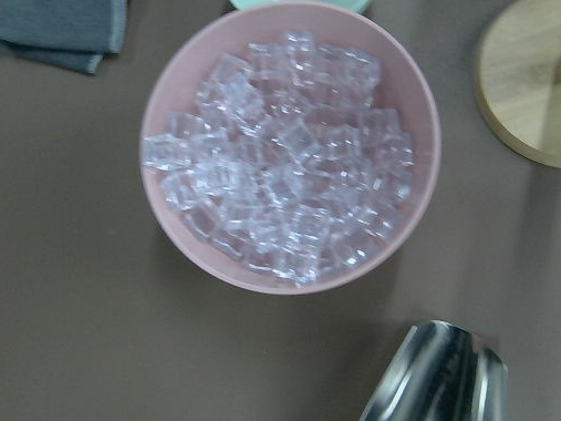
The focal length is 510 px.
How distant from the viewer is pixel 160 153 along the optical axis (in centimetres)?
36.9

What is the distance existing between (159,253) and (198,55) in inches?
6.56

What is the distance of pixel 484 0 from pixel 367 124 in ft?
0.535

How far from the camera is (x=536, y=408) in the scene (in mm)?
368

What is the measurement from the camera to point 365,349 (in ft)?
1.299

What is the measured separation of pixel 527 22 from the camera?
40.1 centimetres

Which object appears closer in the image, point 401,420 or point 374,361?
point 401,420

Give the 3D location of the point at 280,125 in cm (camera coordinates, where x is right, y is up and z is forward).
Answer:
(0.0, 6.5, 39.3)

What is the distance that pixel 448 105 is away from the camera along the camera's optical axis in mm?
412

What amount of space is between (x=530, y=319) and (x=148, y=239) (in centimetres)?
31.2

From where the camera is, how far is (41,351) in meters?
0.443

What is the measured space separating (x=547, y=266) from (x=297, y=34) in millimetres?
258

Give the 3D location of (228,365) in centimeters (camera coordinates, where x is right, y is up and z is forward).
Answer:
(-4.1, -12.4, 41.5)

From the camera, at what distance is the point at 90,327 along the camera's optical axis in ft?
1.442

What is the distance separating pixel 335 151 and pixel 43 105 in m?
0.280

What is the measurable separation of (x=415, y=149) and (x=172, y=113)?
178 mm

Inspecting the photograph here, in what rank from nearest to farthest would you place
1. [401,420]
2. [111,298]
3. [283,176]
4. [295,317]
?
[401,420]
[283,176]
[295,317]
[111,298]

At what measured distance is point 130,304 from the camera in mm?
437

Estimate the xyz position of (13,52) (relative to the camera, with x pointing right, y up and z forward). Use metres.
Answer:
(-0.250, 0.148, 0.490)

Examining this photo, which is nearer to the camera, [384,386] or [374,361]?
[384,386]

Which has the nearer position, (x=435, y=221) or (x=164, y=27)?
(x=435, y=221)

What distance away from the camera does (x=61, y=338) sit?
0.442m

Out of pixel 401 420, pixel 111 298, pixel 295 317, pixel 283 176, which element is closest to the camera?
pixel 401 420
